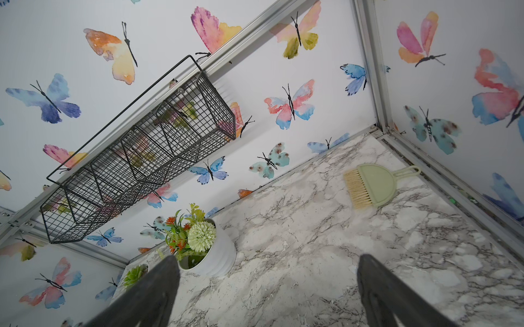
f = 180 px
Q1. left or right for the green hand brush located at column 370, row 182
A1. Right.

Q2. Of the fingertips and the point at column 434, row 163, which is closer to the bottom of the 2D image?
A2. The fingertips.

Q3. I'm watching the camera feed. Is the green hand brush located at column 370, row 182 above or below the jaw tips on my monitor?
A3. Above.

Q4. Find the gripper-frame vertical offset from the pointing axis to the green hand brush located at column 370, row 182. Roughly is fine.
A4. 16 cm down.

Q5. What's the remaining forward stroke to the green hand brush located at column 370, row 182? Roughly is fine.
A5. 32 cm.

